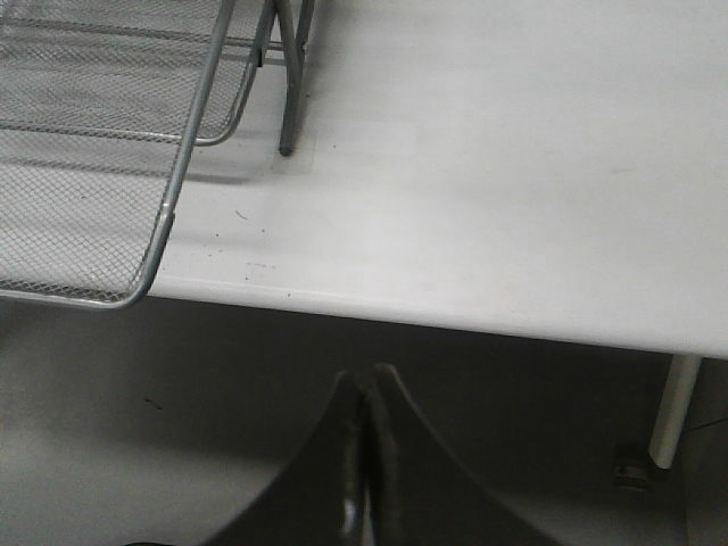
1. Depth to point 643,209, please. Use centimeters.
~38.9 cm
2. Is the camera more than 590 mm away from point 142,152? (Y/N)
N
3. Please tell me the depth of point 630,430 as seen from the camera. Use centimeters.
~95.2 cm
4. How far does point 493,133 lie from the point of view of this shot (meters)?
~0.420 m
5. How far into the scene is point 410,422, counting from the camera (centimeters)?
~8.8 cm
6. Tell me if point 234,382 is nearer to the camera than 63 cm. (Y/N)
N
